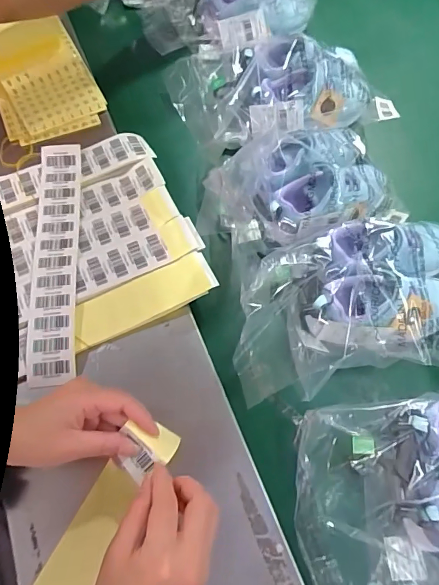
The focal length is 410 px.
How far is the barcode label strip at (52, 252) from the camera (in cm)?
50.0
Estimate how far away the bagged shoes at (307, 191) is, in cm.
55.1
